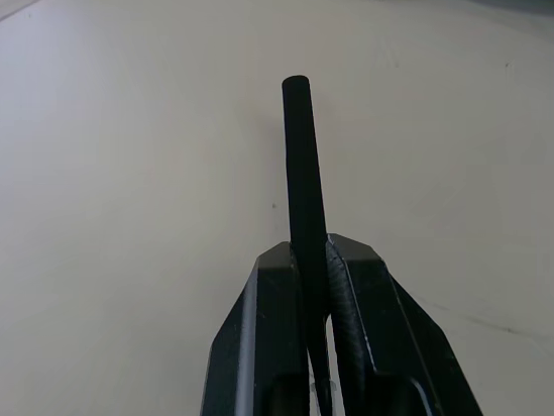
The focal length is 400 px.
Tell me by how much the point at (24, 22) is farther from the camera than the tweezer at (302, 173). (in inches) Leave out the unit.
4.7
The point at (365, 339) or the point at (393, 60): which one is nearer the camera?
point at (365, 339)
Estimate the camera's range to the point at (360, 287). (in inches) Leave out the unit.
2.7
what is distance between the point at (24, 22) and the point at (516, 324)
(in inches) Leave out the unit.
11.1
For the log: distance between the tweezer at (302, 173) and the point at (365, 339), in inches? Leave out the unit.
2.2
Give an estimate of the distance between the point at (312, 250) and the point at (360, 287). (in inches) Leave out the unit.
1.0
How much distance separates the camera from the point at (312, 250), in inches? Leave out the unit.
3.7
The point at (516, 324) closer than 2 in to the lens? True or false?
false
